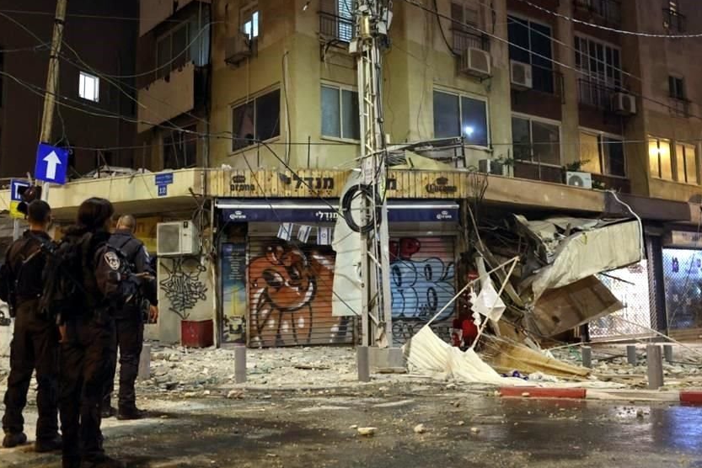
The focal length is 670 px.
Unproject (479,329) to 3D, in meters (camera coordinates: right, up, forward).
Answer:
(2.29, -1.71, 11.92)

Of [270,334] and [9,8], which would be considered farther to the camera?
[9,8]

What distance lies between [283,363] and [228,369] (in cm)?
136

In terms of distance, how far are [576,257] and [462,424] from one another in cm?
824

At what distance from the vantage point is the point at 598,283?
49.1ft

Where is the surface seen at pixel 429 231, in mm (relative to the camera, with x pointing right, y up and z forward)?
(1972, 73, 16821)

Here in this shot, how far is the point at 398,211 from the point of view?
51.2ft

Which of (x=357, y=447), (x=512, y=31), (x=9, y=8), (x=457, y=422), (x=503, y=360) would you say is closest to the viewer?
(x=357, y=447)

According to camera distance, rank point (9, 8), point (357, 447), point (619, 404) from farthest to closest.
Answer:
point (9, 8) → point (619, 404) → point (357, 447)

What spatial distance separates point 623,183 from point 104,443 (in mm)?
19688

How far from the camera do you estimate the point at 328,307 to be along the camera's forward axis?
1666cm

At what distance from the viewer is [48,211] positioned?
18.1 ft

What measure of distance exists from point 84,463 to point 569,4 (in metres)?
20.6

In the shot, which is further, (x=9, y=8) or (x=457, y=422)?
(x=9, y=8)

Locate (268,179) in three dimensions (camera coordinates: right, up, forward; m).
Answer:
(-1.93, 1.27, 15.76)

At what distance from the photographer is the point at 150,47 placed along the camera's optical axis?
21.7 m

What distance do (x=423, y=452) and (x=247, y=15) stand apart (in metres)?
15.5

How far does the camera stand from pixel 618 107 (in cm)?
2164

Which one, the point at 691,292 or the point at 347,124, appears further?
the point at 691,292

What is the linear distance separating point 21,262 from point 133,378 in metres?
2.06

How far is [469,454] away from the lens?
5435 millimetres

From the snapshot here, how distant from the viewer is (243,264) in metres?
16.4

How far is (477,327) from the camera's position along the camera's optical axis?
12.1m
